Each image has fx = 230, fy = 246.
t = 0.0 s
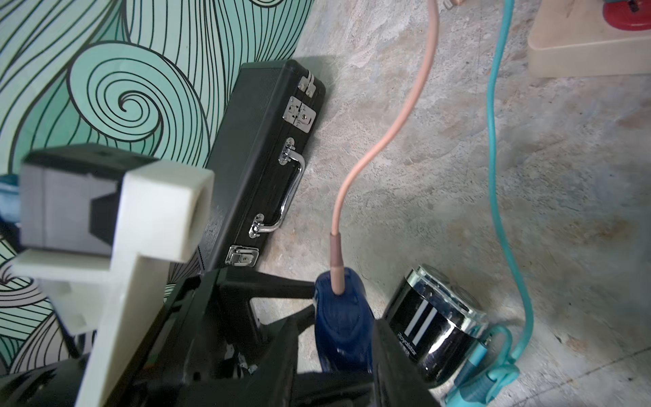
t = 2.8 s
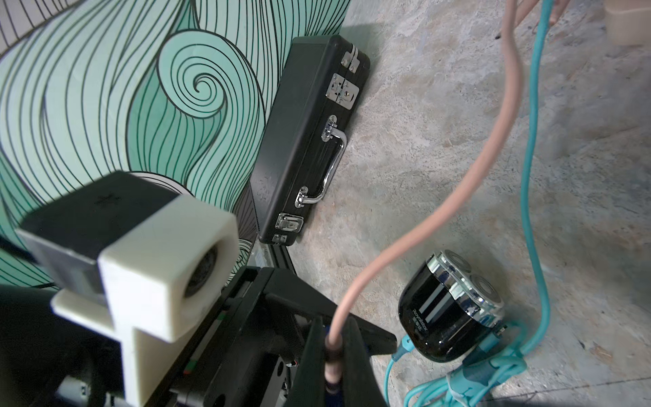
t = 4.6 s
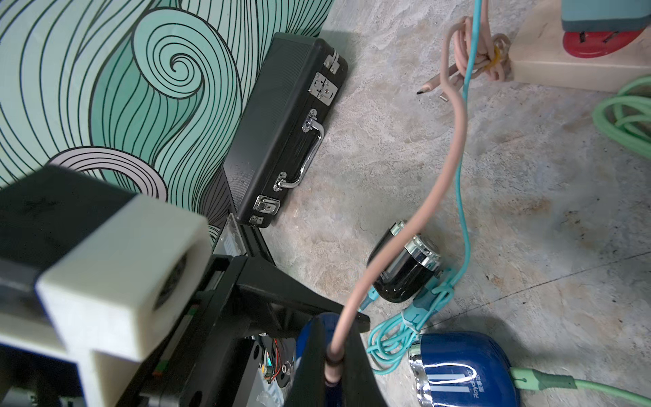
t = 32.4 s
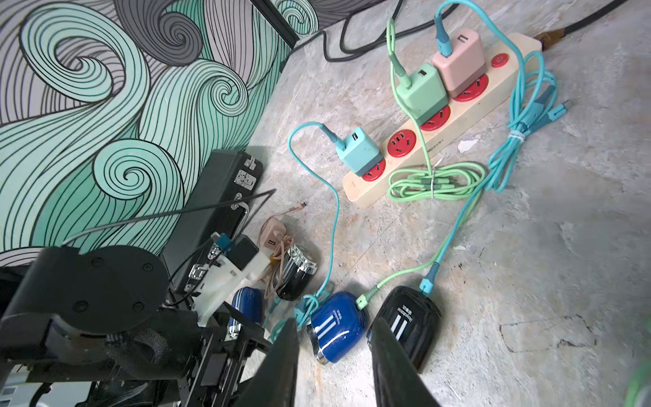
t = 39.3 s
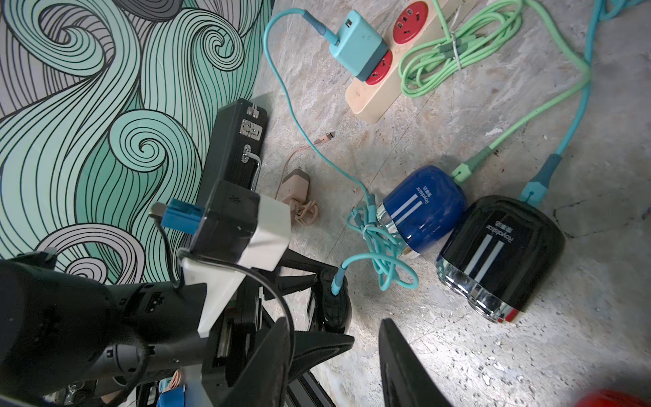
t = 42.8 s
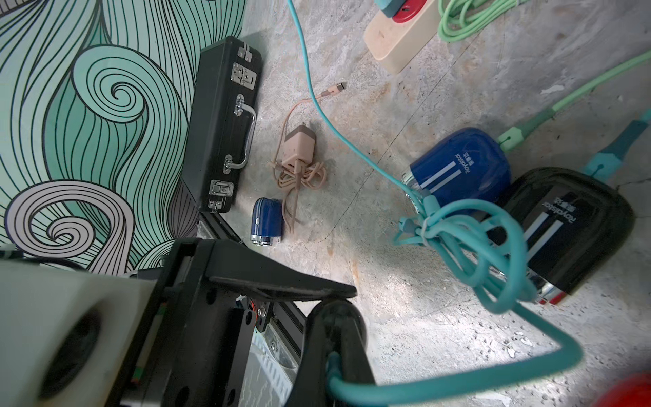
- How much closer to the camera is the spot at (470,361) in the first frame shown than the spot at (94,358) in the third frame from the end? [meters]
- 0.026 metres.
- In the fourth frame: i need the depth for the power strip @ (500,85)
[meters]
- 0.239 metres.
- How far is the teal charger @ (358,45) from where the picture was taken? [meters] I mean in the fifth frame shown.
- 0.222 metres.
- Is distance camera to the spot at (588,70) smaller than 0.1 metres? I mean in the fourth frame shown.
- Nope.
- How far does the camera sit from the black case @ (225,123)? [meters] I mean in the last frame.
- 0.416 metres.
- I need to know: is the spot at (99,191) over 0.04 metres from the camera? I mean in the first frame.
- Yep.
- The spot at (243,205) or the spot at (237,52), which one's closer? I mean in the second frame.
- The spot at (237,52).
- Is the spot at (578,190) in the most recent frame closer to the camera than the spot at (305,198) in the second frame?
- Yep.
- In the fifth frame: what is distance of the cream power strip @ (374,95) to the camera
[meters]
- 0.247 metres.
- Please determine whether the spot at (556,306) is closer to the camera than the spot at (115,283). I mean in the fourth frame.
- Nope.
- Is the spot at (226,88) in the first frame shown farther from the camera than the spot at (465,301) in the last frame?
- Yep.
